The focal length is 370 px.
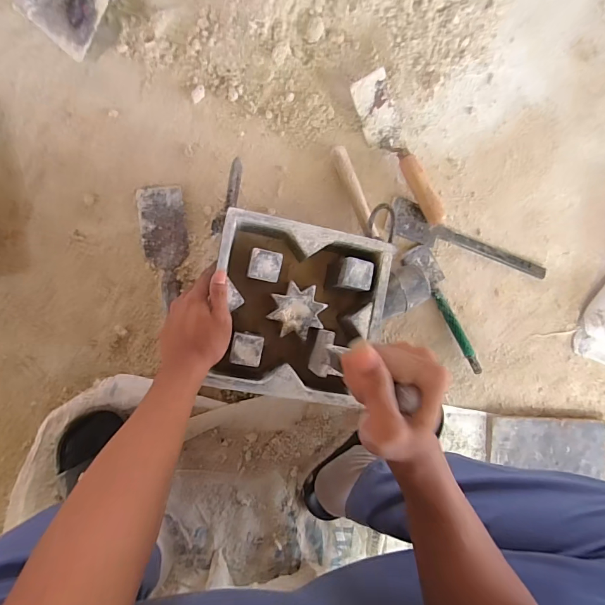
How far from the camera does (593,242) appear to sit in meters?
0.712

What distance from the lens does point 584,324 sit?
70.4 centimetres

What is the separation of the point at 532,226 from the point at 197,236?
24.18 inches

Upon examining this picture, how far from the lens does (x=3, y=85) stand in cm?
55.6

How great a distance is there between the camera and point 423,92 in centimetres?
66.0

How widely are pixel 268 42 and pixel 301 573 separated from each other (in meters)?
0.847

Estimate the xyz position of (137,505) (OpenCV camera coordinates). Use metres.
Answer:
(-0.127, 0.156, 0.283)

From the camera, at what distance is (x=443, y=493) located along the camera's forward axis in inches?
11.36

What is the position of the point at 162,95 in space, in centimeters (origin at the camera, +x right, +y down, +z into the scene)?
(-22.3, -33.1, 58.8)

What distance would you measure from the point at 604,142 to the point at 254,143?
68.6 cm

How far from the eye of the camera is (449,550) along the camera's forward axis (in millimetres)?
295

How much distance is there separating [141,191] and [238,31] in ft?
0.956

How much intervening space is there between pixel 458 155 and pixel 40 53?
0.704 m

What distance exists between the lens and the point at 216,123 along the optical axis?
23.53 inches

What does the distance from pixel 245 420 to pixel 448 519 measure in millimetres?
363

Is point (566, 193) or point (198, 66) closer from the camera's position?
point (198, 66)

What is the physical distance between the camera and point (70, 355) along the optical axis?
554mm

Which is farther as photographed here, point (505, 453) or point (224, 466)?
point (505, 453)

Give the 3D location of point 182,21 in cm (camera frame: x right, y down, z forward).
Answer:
(-18.9, -44.2, 57.9)

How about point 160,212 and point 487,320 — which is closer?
point 160,212

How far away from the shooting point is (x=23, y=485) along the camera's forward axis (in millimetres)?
518
